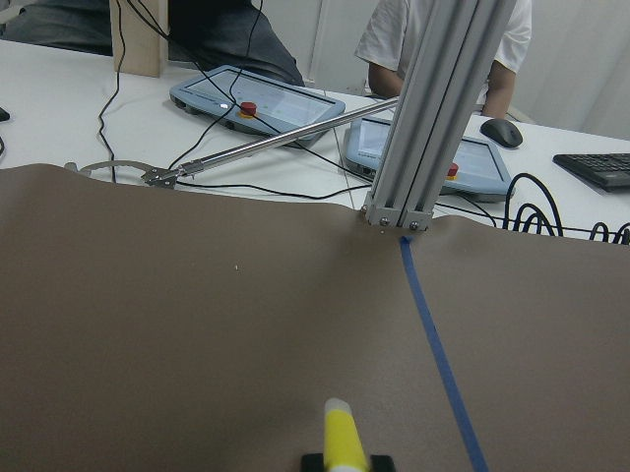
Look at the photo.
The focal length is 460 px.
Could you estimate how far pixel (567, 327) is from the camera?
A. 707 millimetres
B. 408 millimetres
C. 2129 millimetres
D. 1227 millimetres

B. 408 millimetres

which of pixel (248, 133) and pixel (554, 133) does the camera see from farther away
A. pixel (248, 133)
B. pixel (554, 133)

B. pixel (554, 133)

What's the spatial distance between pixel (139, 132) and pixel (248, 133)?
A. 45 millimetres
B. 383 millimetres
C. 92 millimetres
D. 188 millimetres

D. 188 millimetres

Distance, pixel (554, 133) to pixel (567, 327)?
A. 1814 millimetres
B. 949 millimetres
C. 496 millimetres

B. 949 millimetres

